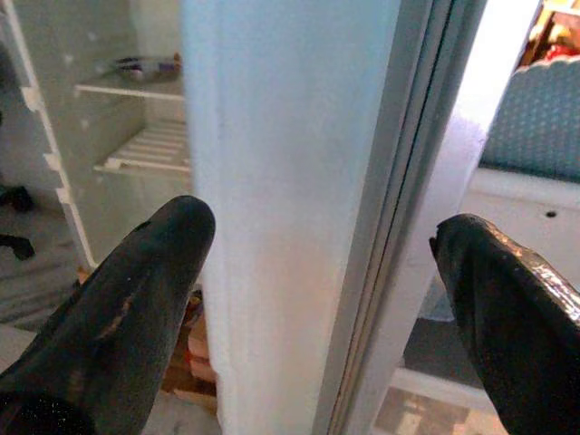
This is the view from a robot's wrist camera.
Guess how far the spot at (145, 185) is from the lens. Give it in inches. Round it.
34 in
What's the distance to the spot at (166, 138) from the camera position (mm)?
872 mm
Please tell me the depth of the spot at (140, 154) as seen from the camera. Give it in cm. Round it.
80 cm
